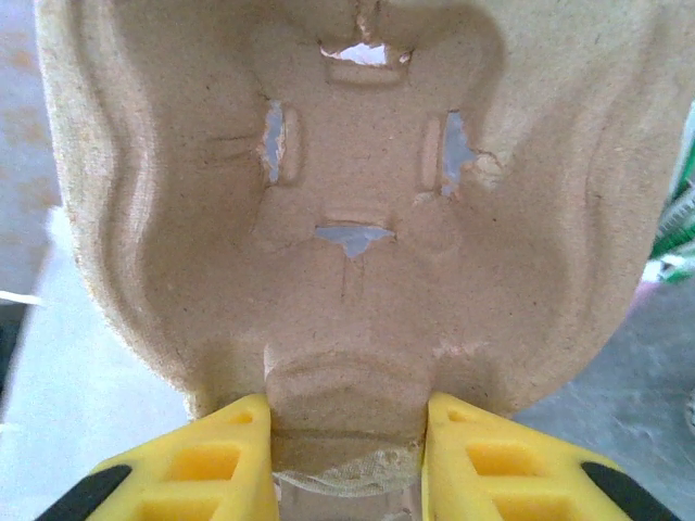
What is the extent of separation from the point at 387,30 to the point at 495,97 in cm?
2.8

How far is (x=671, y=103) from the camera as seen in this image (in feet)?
0.222

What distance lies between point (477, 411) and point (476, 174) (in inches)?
2.04

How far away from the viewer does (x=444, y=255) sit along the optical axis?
0.108m

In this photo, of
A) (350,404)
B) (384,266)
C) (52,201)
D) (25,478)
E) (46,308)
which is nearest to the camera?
(350,404)

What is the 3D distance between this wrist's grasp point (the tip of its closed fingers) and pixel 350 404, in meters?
0.011

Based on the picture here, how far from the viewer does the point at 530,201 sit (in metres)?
0.084

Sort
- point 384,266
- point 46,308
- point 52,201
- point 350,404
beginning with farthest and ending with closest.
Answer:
point 52,201 > point 46,308 > point 384,266 > point 350,404

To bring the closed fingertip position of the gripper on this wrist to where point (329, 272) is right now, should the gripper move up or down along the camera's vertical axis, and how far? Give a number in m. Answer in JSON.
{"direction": "up", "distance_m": 0.031}

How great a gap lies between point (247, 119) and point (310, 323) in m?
0.047

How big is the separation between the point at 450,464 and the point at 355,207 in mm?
68

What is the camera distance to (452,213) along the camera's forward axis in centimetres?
10.9

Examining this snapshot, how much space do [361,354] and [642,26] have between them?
0.073 m

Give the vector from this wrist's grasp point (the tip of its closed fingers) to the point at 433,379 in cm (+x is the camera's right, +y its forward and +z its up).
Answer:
(1.7, -0.4, 0.9)

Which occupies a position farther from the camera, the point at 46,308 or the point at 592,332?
the point at 46,308

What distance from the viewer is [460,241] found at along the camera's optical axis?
10.7 cm

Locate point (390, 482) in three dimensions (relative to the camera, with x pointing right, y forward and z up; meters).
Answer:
(0.008, 0.091, -0.048)

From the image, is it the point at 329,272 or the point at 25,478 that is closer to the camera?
the point at 329,272

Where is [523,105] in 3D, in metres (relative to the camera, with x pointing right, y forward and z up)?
(0.034, 0.084, 0.030)

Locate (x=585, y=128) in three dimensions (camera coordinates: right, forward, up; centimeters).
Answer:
(4.0, 7.2, 2.2)

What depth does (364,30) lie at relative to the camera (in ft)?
0.306

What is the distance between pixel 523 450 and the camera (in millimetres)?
69

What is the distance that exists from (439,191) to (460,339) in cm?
4.0

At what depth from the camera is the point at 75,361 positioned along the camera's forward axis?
0.750ft

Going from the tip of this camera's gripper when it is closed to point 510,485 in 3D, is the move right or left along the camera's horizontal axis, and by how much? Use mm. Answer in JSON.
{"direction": "right", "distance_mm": 22}

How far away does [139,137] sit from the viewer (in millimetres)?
71
